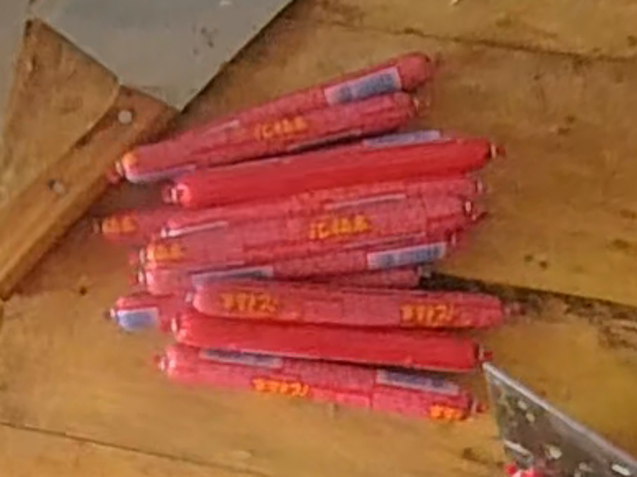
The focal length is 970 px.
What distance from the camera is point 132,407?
0.43 meters

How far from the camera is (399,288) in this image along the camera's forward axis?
0.43m

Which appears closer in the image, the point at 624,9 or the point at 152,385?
the point at 152,385

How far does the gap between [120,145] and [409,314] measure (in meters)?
0.15

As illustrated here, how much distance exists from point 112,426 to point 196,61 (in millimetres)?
173

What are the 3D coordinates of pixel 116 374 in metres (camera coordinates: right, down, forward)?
(-0.090, 0.060, 0.431)

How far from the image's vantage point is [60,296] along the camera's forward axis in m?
0.44

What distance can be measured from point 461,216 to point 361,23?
120 millimetres

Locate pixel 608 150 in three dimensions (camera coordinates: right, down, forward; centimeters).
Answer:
(13.6, -4.1, 45.6)

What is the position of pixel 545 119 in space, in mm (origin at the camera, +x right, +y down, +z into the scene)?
(108, -57, 461)

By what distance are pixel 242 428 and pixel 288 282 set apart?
69 millimetres

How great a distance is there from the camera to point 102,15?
1.537 ft

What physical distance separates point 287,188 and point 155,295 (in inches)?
2.93

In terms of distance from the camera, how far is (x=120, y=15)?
0.47 metres

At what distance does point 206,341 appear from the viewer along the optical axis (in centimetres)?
42.1

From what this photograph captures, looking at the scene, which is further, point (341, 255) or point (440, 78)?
point (440, 78)

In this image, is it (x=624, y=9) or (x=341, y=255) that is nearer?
(x=341, y=255)

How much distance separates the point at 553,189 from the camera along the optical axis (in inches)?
17.88

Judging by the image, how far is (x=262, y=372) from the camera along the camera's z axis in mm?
421

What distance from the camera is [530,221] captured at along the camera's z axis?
1.480 feet

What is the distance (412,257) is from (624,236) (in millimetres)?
105
